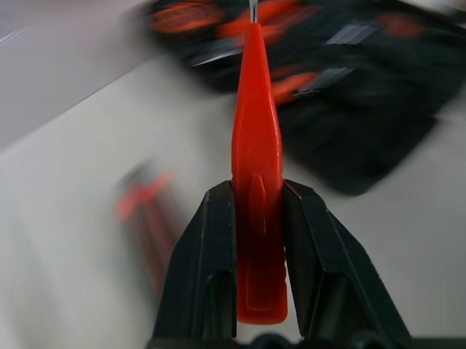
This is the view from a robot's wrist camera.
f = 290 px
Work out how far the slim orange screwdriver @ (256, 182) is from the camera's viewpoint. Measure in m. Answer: About 0.086 m.
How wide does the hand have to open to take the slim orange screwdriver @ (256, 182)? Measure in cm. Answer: About 1.5 cm.
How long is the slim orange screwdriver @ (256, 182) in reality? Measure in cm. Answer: About 10.9 cm.
